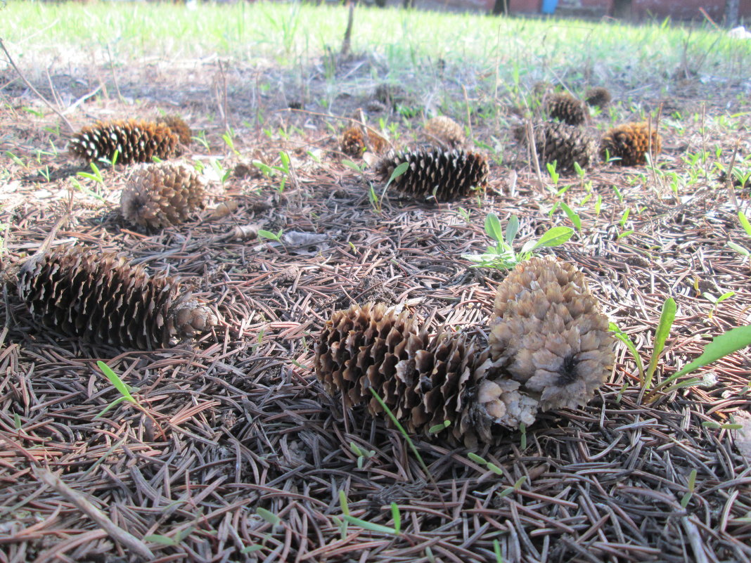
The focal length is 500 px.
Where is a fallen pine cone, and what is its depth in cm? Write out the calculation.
Position in the image: (108, 299)
Opposite edges: (18, 278), (214, 323)
Apparent size = √((214 − 18)² + (323 − 278)²) = 201 px
Real size ≈ 9.6 cm
Depth = focal length × real size / apparent size = 500 × 9.6 / 201 = 23.9 cm
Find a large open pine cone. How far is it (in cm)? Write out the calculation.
Position in the image: (418, 374)
Opposite edges: (320, 337), (533, 421)
Apparent size = √((533 − 320)² + (421 − 337)²) = 229 px
Real size ≈ 8.8 cm
Depth = focal length × real size / apparent size = 500 × 8.8 / 229 = 19.2 cm
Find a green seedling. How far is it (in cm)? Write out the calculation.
Position in the image: (506, 242)
Opposite edges: (462, 254), (573, 231)
Apparent size = √((573 − 462)² + (254 − 231)²) = 113 px
Real size ≈ 6.0 cm
Depth = focal length × real size / apparent size = 500 × 6.0 / 113 = 26.5 cm
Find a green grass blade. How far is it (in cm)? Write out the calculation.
Position in the image: (661, 337)
Opposite edges: (646, 388), (672, 298)
Apparent size = √((672 − 646)² + (388 − 298)²) = 94 px
Real size ≈ 3.7 cm
Depth = focal length × real size / apparent size = 500 × 3.7 / 94 = 19.7 cm
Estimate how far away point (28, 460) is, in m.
0.18
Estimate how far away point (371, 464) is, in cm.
19.1
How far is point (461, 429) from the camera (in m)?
0.19
